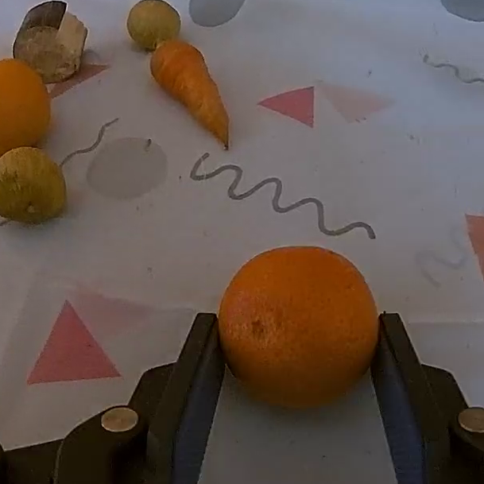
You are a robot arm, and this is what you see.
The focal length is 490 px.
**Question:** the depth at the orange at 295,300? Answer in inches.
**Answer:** 4.0

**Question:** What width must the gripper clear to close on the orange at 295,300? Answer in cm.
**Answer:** 3.6

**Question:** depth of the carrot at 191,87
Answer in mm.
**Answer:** 184

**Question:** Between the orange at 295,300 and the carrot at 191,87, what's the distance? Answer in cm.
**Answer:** 11.2

